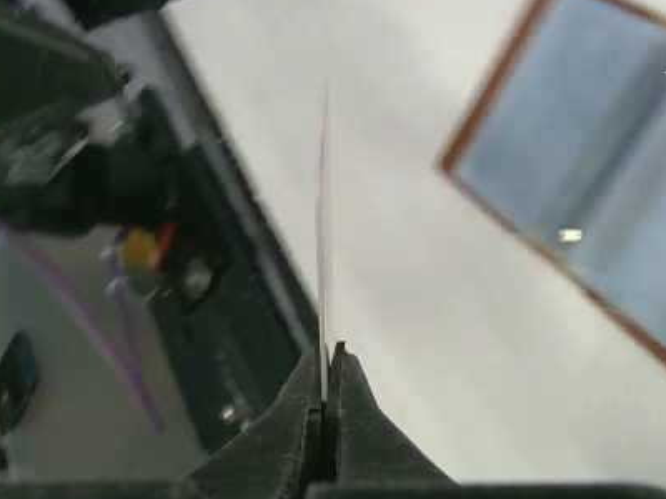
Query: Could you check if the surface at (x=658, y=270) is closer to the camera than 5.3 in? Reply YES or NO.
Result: NO.
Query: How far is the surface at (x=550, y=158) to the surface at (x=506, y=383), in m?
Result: That's roughly 0.10 m.
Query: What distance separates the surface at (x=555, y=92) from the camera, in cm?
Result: Close to 28 cm.
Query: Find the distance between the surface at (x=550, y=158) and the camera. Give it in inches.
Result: It's about 11 in away.
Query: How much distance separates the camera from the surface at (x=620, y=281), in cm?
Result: I'd say 25 cm.
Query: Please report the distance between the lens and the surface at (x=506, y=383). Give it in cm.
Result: I'd say 29 cm.
